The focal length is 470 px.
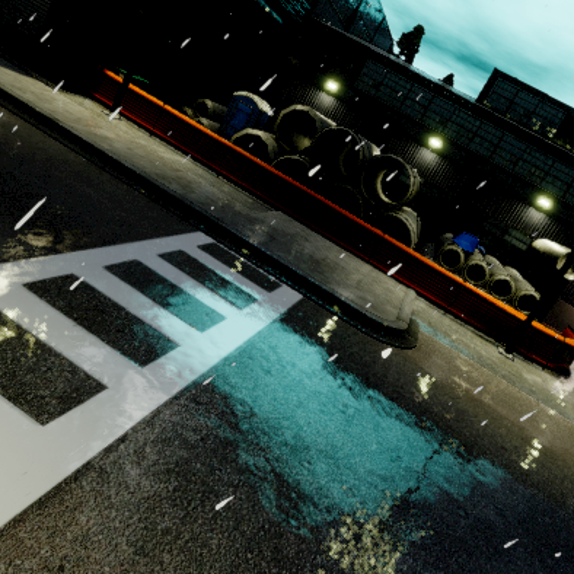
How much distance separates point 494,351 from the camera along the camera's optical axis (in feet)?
45.3

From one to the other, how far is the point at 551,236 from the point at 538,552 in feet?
60.8

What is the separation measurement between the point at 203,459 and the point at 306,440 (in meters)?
1.51

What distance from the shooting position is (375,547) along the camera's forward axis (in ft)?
16.5

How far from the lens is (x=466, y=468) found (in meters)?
7.28

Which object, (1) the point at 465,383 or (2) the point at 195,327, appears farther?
(1) the point at 465,383

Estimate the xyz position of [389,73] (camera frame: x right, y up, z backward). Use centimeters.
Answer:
(519, 1075, -2208)

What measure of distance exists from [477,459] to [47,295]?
269 inches

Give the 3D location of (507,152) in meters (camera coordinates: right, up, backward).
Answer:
(10.73, 6.54, -21.06)

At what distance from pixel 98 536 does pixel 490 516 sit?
16.6 ft

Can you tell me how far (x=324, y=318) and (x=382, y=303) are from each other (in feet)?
8.74

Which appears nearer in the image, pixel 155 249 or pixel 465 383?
pixel 155 249

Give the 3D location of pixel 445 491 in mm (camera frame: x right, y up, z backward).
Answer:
(2186, -2766, -6472)

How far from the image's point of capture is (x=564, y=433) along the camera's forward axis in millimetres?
10791

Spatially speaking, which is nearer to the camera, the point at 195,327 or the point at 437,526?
the point at 437,526

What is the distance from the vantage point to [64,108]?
45.5 feet

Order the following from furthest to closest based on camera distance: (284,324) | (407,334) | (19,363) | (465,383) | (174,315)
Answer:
1. (407,334)
2. (465,383)
3. (284,324)
4. (174,315)
5. (19,363)

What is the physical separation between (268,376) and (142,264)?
2.99m

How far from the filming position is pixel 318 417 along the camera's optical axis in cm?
661

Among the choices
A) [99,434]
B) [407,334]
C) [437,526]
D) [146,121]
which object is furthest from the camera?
[146,121]

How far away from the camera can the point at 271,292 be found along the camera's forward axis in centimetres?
981

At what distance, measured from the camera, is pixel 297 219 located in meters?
15.7

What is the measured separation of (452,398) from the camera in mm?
9425
